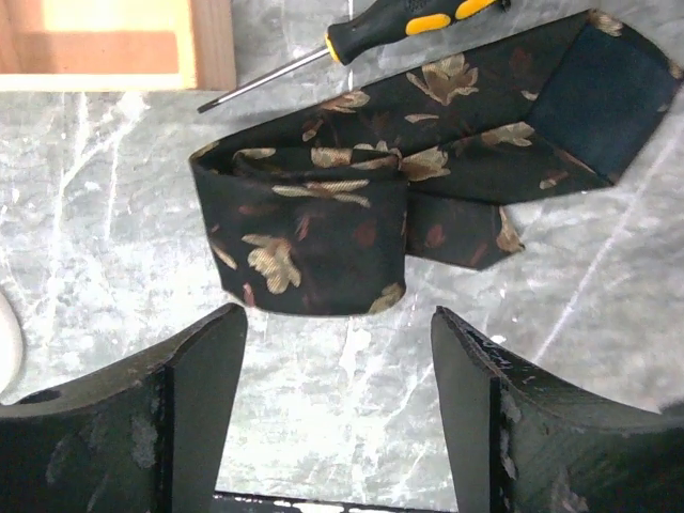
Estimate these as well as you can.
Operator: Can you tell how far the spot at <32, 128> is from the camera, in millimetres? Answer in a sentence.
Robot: From the viewpoint of this photo, the spot at <32, 128> is 253 millimetres away.
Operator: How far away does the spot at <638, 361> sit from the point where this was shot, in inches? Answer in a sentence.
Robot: Measured from the camera, the spot at <638, 361> is 10.0 inches away.
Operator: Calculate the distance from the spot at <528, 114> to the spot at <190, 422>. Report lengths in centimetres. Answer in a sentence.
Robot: From the spot at <528, 114> to the spot at <190, 422> it is 19.1 centimetres.
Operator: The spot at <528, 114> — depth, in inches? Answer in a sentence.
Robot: The z-distance from the camera to the spot at <528, 114> is 8.3 inches.
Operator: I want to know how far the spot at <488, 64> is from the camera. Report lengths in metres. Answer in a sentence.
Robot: Looking through the camera, the spot at <488, 64> is about 0.206 metres away.
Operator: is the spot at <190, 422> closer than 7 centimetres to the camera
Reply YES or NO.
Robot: NO
